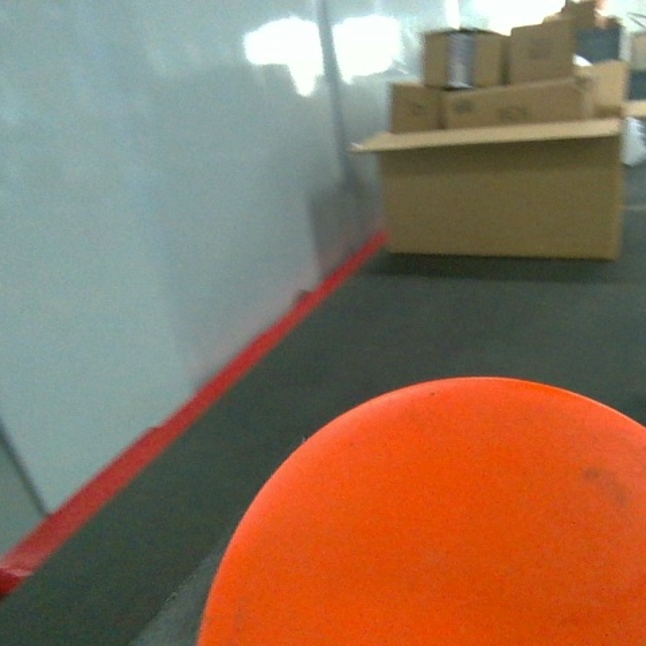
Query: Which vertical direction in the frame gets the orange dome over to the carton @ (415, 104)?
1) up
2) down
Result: 1)
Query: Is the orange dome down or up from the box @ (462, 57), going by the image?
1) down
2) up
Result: 1)
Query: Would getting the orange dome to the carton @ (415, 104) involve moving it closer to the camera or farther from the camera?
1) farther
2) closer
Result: 1)
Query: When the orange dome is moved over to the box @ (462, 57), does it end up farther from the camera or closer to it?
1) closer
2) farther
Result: 2)
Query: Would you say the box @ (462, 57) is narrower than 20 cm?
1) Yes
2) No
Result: 1)
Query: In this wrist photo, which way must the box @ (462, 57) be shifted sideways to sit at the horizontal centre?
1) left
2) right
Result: 1)
